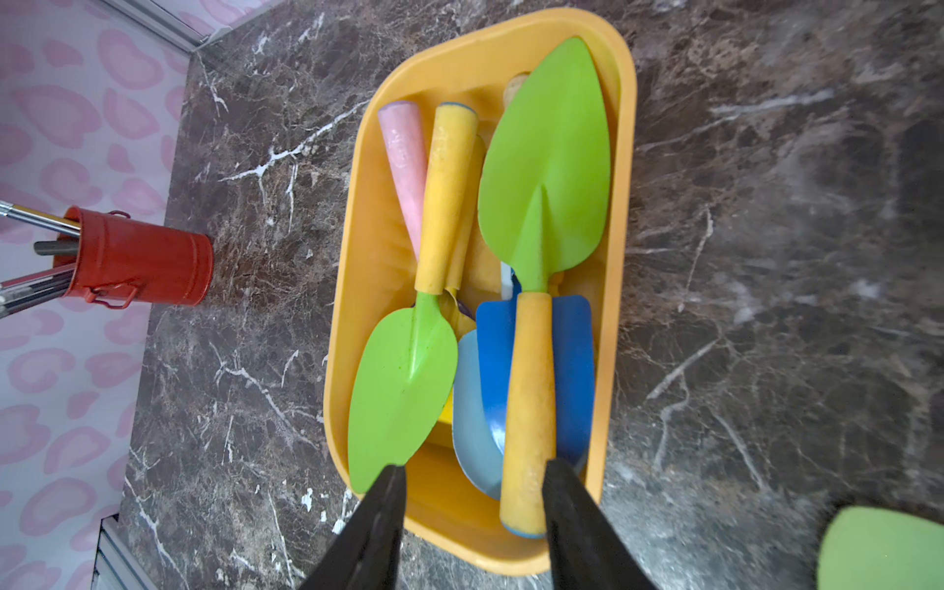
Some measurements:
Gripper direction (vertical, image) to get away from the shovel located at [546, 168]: down.
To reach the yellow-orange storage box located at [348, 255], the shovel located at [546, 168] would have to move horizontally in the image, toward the left.
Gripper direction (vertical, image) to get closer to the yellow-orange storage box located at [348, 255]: up.
